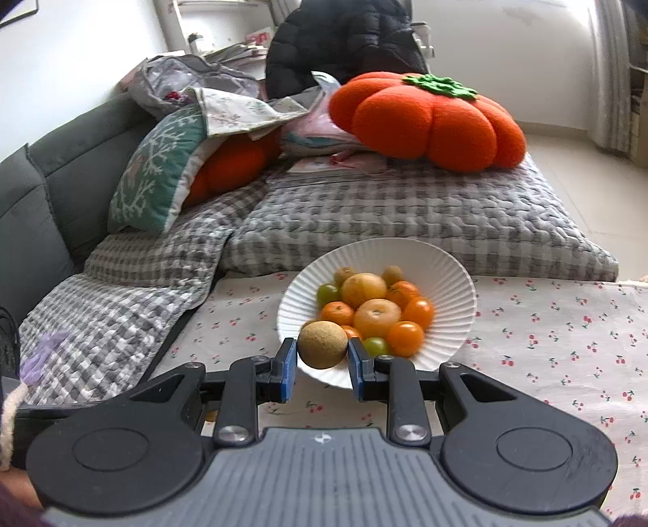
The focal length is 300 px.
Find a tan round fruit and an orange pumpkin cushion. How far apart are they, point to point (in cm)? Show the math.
Tan round fruit: pixel (361, 288), depth: about 31.7 cm
Orange pumpkin cushion: pixel (410, 116), depth: about 37.7 cm
Offset across the image: about 25.6 cm
Depth offset = 37.7 - 31.7 = 6.0 cm
Straight-line distance = sqrt(offset across the image^2 + depth offset^2) = sqrt(25.6^2 + 6.0^2) = 26.3 cm
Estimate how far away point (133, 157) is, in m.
0.552
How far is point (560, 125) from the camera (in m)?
1.473
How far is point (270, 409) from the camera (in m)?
0.289
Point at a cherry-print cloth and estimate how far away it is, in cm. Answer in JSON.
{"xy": [570, 344], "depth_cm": 23.9}
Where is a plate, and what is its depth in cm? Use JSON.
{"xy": [440, 277], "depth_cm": 32.2}
